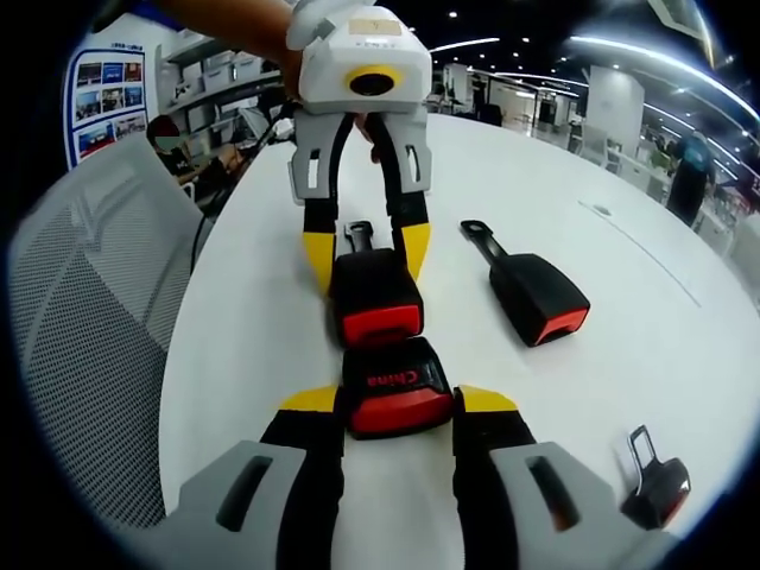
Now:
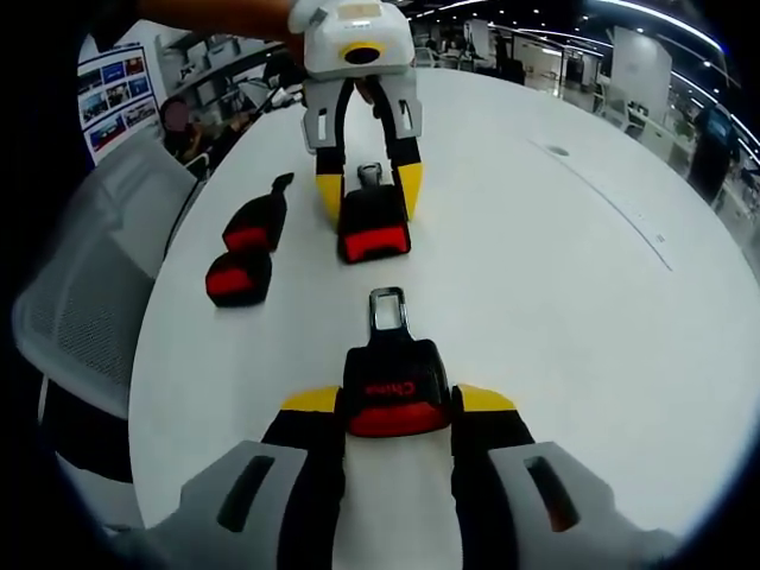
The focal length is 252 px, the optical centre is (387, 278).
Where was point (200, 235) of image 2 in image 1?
[239, 295]
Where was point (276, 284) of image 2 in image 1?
hidden
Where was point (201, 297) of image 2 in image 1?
hidden
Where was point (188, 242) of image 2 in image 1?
[217, 304]
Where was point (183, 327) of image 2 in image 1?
hidden
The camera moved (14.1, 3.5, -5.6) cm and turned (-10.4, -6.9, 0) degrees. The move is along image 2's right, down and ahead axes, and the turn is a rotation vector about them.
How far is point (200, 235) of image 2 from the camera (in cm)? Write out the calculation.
In image 1: (239, 295)
Lens distortion: too large to triangulate
Estimated depth ≈ 25.5 cm
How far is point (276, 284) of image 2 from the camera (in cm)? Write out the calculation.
In image 1: hidden, so can't triangulate
Estimated depth ≈ 18.5 cm
